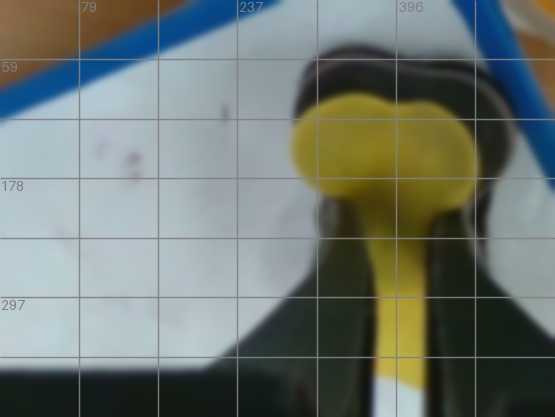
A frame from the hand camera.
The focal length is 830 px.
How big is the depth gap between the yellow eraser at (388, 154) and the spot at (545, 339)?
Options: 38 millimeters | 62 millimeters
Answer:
38 millimeters
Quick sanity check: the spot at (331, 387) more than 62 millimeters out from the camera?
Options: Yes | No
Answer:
Yes
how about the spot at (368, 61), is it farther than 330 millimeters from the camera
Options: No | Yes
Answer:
No
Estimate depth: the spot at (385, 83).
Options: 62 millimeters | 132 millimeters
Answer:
132 millimeters
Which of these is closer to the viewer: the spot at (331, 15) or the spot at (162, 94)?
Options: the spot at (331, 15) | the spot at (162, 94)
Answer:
the spot at (331, 15)
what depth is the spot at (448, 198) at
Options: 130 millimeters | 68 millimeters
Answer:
130 millimeters
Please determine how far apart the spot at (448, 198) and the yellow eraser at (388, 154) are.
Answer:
12 millimeters.
